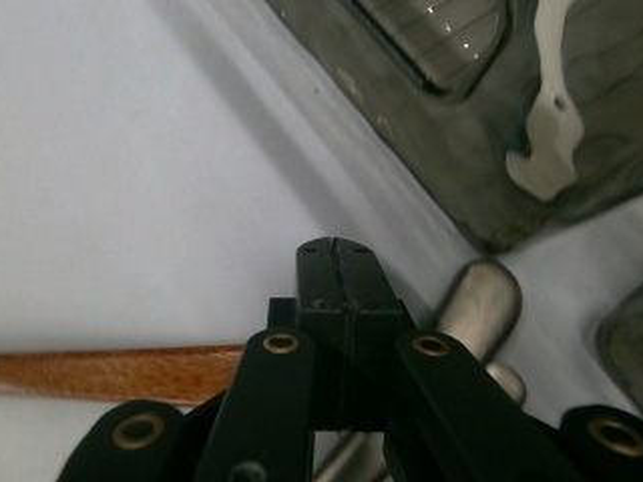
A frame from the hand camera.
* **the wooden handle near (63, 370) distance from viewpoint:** 8.8 cm
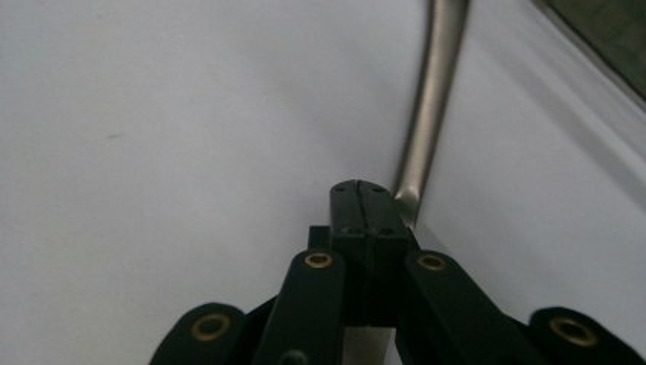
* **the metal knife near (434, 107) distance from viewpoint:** 12.2 cm
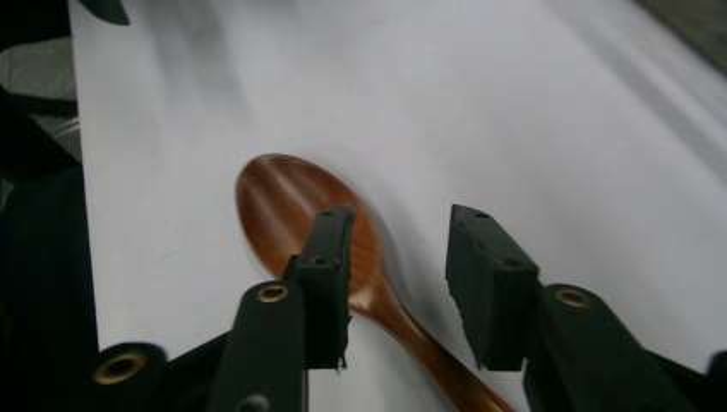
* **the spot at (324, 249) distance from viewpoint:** 7.5 cm
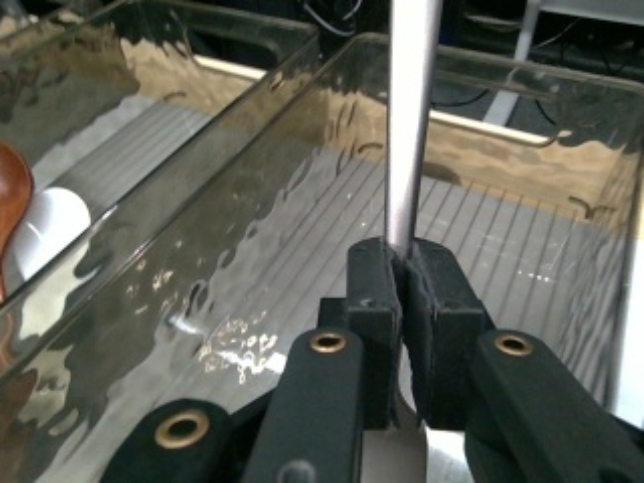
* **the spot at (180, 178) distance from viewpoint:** 19.5 cm
